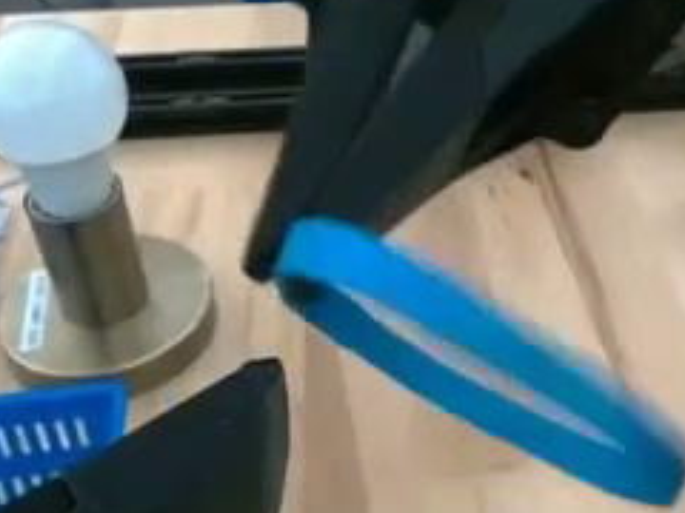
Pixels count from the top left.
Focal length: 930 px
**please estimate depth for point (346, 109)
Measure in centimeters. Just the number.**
12.5

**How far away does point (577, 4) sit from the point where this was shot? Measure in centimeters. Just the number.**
13.2

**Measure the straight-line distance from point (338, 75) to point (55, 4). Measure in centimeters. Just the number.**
271.3

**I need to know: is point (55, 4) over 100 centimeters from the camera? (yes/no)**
Yes.

